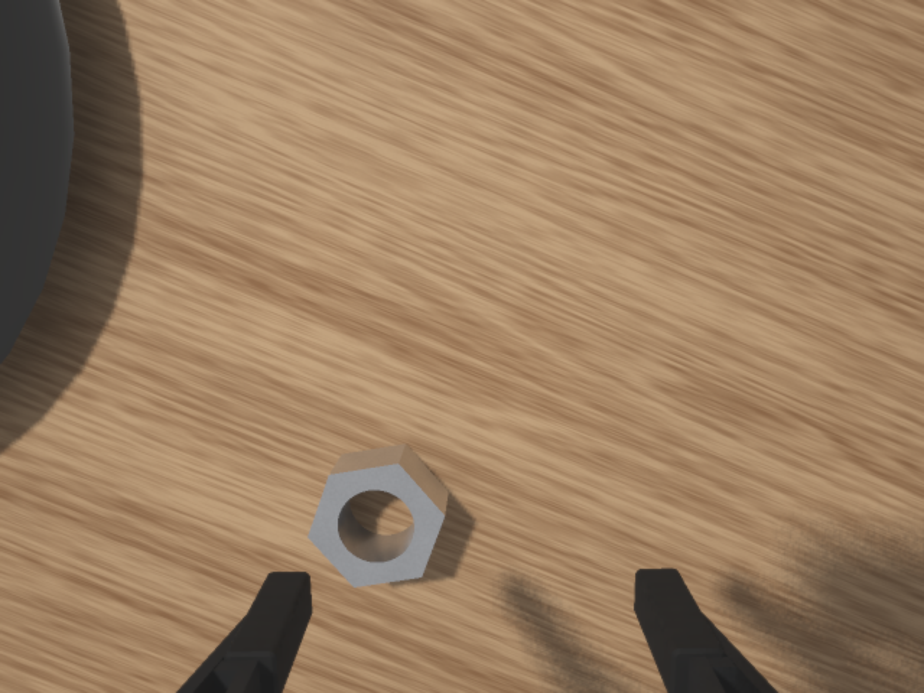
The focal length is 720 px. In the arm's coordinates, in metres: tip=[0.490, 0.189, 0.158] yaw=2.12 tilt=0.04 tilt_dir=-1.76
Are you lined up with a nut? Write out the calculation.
Nut: at (370, 547)
Spot straight below the gripper: (478, 440)
Offset right in the image ~ -0.030 m
Offset up in the image ~ -0.028 m
Image right, in the arm's axes = (cos(yaw), sin(yaw)) = (cos(2.12), sin(2.12)) = (-0.522, 0.853)
Image up, in the arm's axes = (-sin(yaw), cos(yaw)) = (-0.853, -0.522)
Move = offset right * image right + offset up * image up = -0.030 * (-0.522, 0.853) + (-0.028) * (-0.853, -0.522) = (0.040, -0.011) m
Target = tip + move = (0.490, 0.189) + (0.040, -0.011) = (0.530, 0.178) m
Length of the move = sqrt(0.040**2 + (-0.011)**2) = 0.041 m
Lined up (within 0.02 m)? 0.041 >= 0.02, so no
